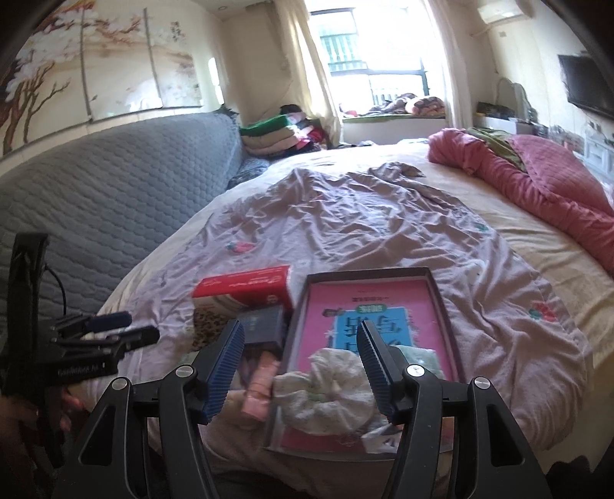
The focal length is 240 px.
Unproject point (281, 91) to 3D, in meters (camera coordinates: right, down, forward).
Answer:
(-0.254, -2.058, 2.295)

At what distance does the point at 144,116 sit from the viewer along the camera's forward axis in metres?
0.98

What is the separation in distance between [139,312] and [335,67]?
3.84 meters

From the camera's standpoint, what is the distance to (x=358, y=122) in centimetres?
254.8

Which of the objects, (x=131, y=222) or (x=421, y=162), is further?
(x=421, y=162)

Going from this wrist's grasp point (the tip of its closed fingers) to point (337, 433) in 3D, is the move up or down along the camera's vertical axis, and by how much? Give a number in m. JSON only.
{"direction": "down", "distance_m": 0.133}

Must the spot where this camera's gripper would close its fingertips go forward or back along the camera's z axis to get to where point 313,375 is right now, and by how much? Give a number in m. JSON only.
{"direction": "forward", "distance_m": 0.093}

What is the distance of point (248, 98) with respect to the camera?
2374 mm

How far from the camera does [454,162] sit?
2.927 ft

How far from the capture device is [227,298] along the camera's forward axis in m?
0.37

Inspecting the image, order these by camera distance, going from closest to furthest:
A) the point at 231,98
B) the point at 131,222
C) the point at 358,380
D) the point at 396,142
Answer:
the point at 358,380, the point at 131,222, the point at 231,98, the point at 396,142

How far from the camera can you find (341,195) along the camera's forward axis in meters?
0.83

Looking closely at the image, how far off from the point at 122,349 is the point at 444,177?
3.680ft

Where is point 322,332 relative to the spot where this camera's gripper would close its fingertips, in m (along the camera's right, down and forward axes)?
(0.030, 0.070, 0.223)

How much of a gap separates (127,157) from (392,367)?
110.1 centimetres

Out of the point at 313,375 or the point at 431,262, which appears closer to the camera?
the point at 313,375

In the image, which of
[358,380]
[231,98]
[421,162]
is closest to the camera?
[358,380]

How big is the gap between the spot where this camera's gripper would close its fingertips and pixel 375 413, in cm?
16.2

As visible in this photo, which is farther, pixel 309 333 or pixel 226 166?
pixel 226 166

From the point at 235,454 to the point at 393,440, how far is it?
0.19 metres

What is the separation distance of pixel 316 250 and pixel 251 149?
1.67 metres

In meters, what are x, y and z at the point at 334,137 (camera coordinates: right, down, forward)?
(0.354, -1.411, 2.397)

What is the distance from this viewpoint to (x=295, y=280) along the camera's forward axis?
1.325ft

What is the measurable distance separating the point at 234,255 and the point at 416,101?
3056mm

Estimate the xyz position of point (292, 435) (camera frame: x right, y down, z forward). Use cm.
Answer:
(-1.2, 20.0, 22.3)

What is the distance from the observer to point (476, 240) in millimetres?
442

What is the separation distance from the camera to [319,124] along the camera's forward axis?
2.39 m
